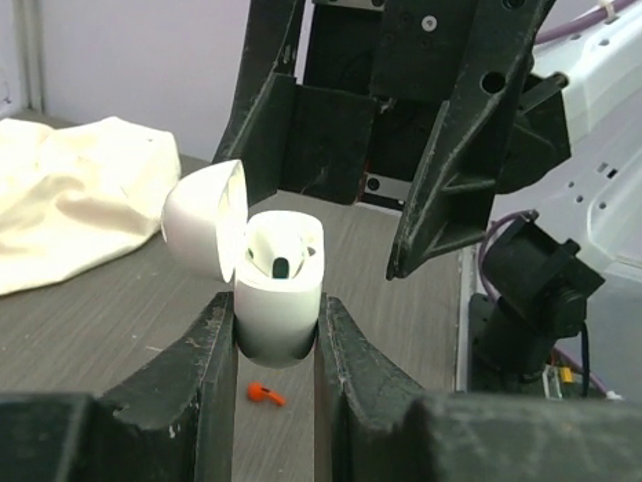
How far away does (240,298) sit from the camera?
0.120 metres

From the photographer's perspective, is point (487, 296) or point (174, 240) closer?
point (174, 240)

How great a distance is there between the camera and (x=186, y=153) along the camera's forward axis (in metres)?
0.851

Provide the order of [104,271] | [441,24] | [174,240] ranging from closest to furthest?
[174,240] < [441,24] < [104,271]

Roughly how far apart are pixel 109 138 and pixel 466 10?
591mm

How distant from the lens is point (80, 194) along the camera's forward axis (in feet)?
1.792

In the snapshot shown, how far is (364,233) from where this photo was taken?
71.2 cm

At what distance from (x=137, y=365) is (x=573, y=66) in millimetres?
391

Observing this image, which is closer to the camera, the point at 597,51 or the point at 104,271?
the point at 597,51

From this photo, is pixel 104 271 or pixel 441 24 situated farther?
pixel 104 271

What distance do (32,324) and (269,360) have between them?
0.419 metres

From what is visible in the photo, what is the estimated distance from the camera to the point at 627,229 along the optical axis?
1.475ft

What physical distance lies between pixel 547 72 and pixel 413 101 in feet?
0.501

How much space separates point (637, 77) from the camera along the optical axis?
0.354m

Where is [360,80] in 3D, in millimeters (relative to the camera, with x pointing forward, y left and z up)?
(244, -17, 72)

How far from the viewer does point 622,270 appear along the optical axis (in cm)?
75.8

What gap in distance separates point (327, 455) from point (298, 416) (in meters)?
0.354

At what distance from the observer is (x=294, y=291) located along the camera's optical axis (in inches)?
4.57

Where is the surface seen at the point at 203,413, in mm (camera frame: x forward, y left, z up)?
(84, 19, -27)

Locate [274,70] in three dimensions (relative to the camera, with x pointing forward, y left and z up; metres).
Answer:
(0.210, 0.018, 0.066)

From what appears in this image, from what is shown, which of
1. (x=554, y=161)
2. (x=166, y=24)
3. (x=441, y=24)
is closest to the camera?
(x=441, y=24)

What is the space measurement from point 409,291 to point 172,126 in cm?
46.2

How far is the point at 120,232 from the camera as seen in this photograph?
1.853 feet
